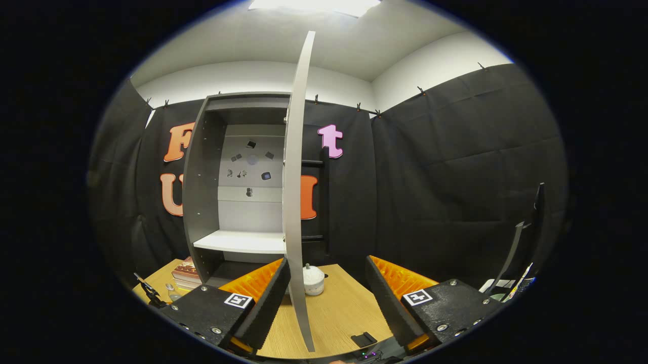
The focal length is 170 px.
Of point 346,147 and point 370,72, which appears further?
point 370,72

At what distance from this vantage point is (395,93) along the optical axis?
1616 mm

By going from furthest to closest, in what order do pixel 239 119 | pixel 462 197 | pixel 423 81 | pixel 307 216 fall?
1. pixel 423 81
2. pixel 307 216
3. pixel 239 119
4. pixel 462 197

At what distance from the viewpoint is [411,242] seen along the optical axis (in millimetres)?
801

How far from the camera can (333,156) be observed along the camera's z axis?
113.5 cm

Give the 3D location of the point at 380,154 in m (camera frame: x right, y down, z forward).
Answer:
(0.451, -0.276, 1.214)

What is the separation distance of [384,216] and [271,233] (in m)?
0.780

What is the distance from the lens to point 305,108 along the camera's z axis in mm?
1135

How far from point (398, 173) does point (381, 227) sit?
456mm

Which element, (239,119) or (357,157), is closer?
(239,119)

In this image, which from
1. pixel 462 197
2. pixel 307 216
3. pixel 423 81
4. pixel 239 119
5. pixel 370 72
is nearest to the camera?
pixel 462 197

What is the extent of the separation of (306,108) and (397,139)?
752 millimetres

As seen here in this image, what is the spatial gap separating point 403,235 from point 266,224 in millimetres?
810

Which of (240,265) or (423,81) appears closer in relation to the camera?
(240,265)

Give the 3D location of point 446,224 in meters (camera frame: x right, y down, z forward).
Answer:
(0.612, 0.224, 0.617)

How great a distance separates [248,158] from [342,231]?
791mm

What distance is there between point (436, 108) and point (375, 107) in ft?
5.257

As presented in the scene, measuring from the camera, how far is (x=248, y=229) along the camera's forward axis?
0.739 m

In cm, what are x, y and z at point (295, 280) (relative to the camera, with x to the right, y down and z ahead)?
(-3.2, 12.1, 14.9)

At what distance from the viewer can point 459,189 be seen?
0.585 m

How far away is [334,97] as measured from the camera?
1.888 meters

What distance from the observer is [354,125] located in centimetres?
124.6

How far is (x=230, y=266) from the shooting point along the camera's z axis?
1.972 feet
